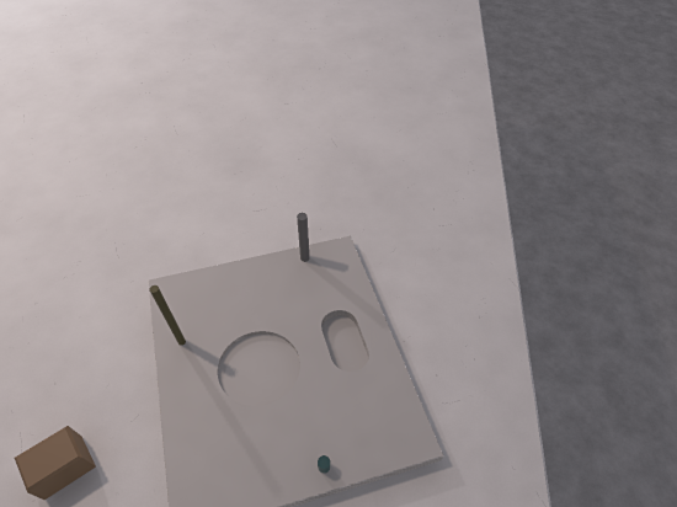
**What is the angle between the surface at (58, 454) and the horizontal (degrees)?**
0

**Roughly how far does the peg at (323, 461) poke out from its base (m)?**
0.010

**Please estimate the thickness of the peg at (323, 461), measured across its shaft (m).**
0.007

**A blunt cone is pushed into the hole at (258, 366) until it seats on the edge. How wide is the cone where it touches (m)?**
0.053

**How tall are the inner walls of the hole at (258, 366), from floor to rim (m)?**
0.004

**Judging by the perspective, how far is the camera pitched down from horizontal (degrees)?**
50

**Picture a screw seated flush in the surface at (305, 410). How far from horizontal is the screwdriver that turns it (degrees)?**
90

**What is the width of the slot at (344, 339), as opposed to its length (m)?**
0.025

